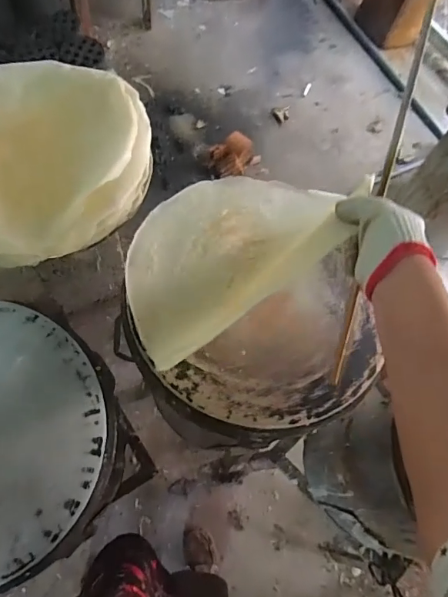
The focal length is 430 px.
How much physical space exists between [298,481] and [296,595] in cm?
46.2

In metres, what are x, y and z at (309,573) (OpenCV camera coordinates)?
(0.252, 0.829, 1.245)

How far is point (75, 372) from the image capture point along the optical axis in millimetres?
584

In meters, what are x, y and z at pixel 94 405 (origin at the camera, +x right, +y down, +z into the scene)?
(-0.184, 0.151, 0.572)

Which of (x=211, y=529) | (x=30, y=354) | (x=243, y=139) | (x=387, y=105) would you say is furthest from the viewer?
(x=387, y=105)

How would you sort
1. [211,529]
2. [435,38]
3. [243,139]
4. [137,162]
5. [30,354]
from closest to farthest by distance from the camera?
[30,354] → [137,162] → [211,529] → [243,139] → [435,38]

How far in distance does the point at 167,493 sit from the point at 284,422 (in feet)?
2.760

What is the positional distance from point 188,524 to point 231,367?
87.3 cm

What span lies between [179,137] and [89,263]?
3.686ft

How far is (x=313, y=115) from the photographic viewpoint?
1.963m

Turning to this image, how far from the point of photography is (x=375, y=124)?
6.583ft

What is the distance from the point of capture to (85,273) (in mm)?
930

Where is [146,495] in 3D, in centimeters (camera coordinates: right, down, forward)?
(-24.1, 61.0, 124.6)

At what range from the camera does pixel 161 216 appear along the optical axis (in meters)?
0.674

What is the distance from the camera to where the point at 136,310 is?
607 millimetres

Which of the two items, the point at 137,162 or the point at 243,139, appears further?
the point at 243,139

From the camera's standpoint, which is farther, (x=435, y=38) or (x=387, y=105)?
(x=435, y=38)

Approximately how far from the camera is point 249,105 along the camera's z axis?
2012 millimetres

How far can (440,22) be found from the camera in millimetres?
2341

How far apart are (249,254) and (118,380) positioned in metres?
0.871

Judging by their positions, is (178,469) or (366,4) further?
(366,4)

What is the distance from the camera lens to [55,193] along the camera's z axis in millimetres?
668

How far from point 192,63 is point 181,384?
1817 millimetres
